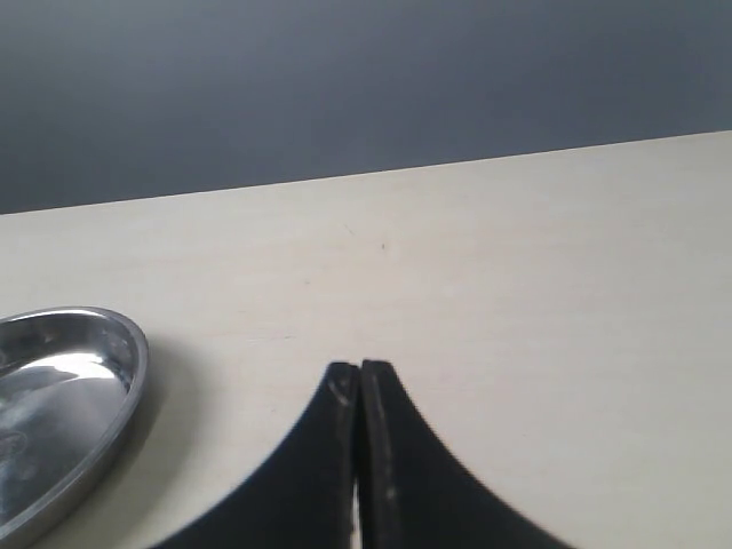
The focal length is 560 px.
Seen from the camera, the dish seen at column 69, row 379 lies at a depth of 39.2cm.
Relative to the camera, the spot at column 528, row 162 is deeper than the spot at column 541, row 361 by 20.4cm.
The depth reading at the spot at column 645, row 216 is 42.2cm.
